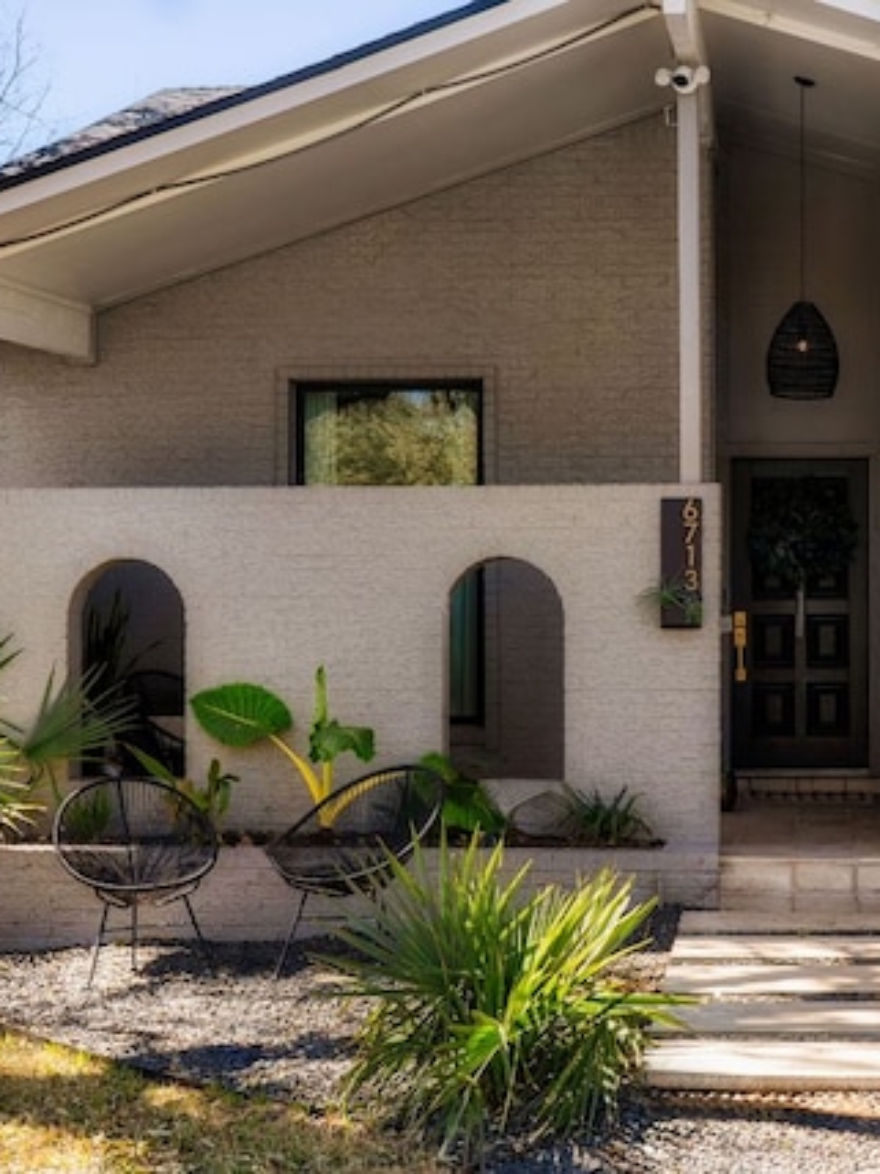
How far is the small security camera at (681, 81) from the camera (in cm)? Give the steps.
Opposite edges: (653, 80), (709, 80)
Real size ~ 31.3 cm
Apparent size = 709 - 653 = 56 px
Focal length ~ 1840 px
Depth = focal length * real size / apparent size = 1840 * 31.3 / 56 = 1028.4 cm
